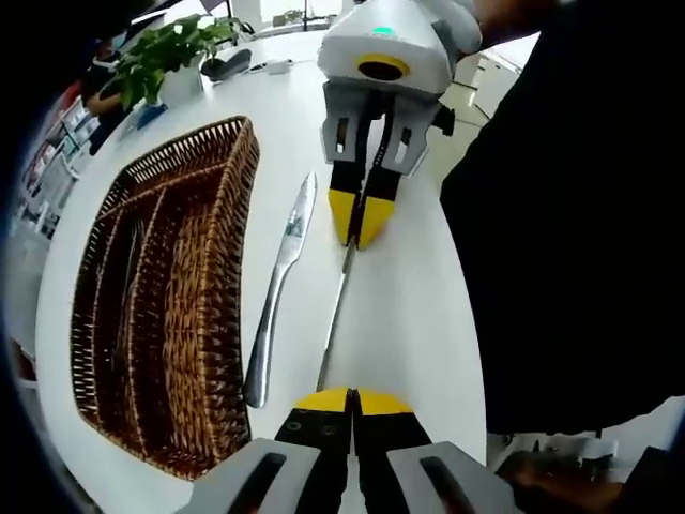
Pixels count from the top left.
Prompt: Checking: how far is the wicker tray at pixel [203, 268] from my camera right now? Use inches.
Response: Its depth is about 4.9 inches.

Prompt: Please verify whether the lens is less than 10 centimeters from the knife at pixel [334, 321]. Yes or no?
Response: No

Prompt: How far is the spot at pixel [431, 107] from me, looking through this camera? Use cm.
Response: Looks like 11.6 centimeters.

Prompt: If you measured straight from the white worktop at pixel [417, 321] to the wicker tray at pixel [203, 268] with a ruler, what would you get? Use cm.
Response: Looks like 16.3 centimeters.

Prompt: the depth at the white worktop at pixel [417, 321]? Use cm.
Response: Around 17.4 centimeters.

